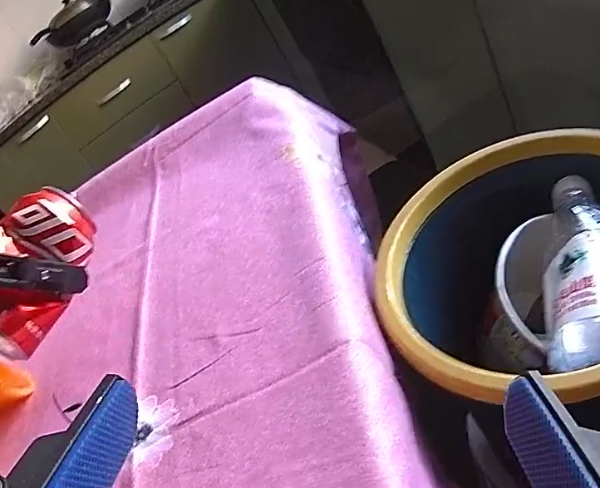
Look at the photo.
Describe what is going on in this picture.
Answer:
In a kitchen, a red drink can is at the left over a table with a pink cloth, and an open bin with some rubbish in it stands to the right.
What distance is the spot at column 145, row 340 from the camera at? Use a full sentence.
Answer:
Looking through the camera, the spot at column 145, row 340 is about 336 millimetres away.
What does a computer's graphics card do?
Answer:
It processes the images that are shown on the screen.
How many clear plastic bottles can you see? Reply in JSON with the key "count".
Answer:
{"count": 1}
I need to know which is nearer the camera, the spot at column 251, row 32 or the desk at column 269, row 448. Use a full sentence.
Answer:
Out of the spot at column 251, row 32 and the desk at column 269, row 448, closest to the camera is the desk at column 269, row 448.
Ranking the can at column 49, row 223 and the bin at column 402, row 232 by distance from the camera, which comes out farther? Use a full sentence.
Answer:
From the camera's viewpoint, the farther of the can at column 49, row 223 and the bin at column 402, row 232 is the bin.
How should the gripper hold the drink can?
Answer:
Gently, so it isn't crushed.
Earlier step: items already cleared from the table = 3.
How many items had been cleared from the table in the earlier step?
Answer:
3 items
